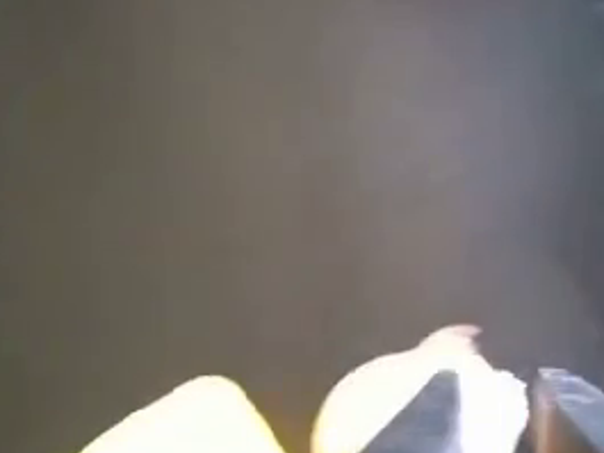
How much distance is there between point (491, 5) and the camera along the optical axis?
0.215 m

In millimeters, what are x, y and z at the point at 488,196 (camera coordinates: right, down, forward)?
(51, -8, 195)

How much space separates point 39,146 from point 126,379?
72mm

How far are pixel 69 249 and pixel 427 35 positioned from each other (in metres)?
0.115

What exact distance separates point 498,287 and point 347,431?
0.199 feet

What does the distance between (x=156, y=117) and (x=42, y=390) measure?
7.9 cm

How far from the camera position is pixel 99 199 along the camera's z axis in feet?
0.702

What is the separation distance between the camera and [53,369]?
7.85 inches

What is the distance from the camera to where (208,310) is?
7.79 inches

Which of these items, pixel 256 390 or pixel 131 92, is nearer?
pixel 256 390

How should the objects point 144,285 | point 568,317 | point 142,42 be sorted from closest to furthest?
point 568,317
point 144,285
point 142,42

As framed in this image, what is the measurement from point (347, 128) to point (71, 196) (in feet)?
0.252

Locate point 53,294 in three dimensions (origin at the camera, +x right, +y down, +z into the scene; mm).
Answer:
(-63, 18, 207)

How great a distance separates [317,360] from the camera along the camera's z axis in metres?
0.188

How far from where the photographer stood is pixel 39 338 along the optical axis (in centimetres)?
20.3

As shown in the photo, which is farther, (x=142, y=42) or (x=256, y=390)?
(x=142, y=42)

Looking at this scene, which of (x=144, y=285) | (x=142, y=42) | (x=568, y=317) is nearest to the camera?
(x=568, y=317)

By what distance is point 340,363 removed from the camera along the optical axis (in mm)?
187

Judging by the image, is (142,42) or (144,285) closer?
(144,285)

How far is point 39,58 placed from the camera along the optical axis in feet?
0.765

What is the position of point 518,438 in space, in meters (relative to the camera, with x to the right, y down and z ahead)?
(0.053, 0.052, 0.172)

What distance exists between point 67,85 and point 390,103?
0.303 feet

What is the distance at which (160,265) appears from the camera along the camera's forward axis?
0.204 m
